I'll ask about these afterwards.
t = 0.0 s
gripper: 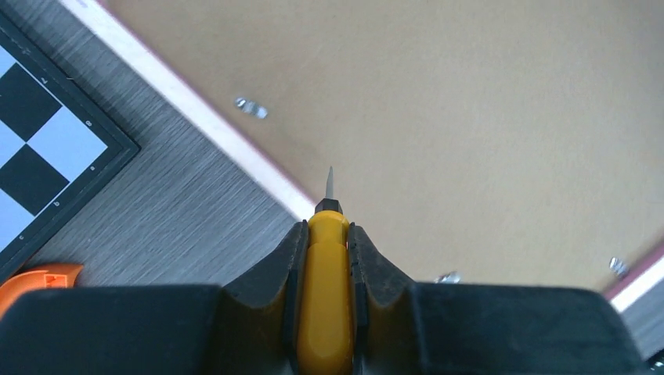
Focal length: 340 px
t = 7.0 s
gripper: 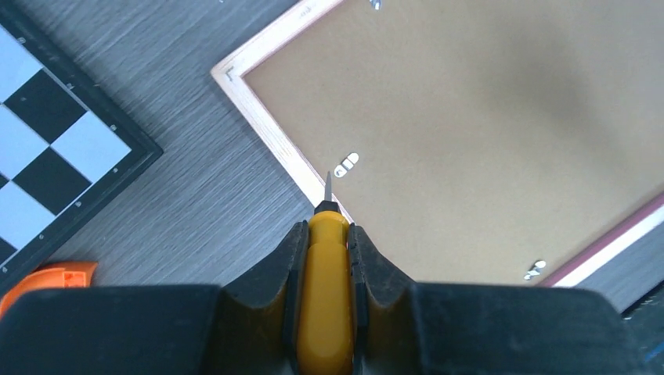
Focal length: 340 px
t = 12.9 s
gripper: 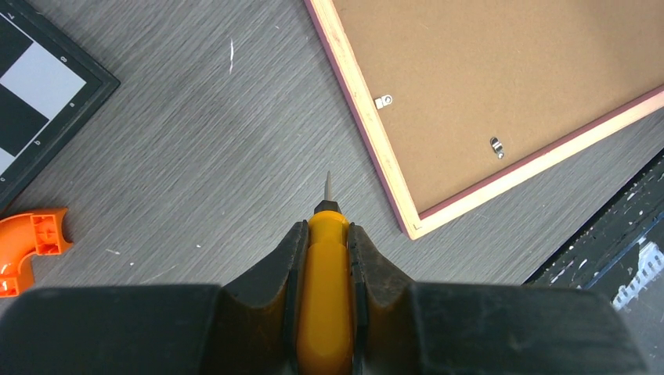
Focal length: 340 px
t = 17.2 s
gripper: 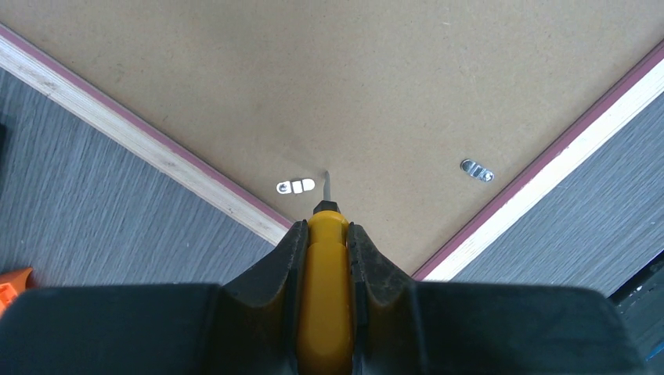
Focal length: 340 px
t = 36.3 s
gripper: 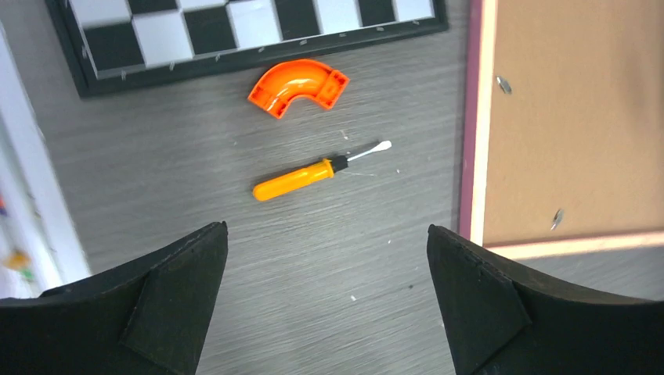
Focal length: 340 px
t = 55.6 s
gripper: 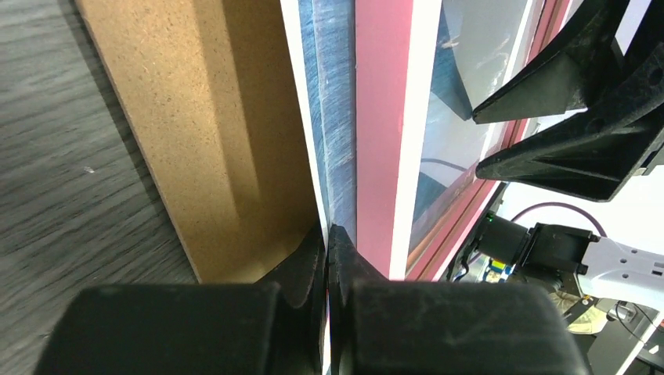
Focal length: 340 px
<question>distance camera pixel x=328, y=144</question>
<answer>0.127 metres</answer>
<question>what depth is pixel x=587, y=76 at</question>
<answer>0.209 metres</answer>
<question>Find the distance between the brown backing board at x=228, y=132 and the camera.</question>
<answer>0.096 metres</answer>
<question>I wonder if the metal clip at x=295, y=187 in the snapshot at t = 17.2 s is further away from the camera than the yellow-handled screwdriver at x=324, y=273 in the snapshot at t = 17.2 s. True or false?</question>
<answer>true</answer>
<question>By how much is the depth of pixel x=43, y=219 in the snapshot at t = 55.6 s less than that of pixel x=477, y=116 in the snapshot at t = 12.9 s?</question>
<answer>0.236 metres</answer>
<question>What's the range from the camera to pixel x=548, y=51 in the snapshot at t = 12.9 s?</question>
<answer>0.306 metres</answer>
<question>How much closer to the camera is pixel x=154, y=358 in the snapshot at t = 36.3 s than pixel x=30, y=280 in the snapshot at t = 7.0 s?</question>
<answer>0.160 metres</answer>
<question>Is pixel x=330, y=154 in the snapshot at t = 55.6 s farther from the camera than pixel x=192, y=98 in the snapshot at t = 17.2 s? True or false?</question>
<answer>false</answer>
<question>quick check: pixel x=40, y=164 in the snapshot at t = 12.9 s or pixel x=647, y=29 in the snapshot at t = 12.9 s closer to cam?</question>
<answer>pixel x=40, y=164 in the snapshot at t = 12.9 s</answer>
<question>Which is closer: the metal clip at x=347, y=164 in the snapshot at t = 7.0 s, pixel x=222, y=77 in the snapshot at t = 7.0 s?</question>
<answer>pixel x=222, y=77 in the snapshot at t = 7.0 s</answer>
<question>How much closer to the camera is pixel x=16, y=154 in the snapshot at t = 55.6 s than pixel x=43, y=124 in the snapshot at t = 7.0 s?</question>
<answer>0.157 metres</answer>
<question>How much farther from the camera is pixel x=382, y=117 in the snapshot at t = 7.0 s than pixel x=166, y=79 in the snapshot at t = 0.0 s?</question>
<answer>0.044 metres</answer>
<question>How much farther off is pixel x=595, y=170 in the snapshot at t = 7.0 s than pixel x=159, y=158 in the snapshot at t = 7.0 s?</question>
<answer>0.048 metres</answer>
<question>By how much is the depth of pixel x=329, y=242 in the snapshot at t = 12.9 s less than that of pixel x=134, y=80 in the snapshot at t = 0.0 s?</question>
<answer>0.119 metres</answer>
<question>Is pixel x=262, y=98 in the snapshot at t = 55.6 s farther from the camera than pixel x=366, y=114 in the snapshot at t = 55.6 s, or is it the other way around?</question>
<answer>pixel x=366, y=114 in the snapshot at t = 55.6 s</answer>
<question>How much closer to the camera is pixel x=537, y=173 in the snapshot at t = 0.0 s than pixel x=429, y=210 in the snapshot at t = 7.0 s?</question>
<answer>0.039 metres</answer>
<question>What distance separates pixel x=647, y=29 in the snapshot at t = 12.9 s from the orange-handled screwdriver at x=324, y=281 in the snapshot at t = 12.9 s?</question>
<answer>0.426 metres</answer>
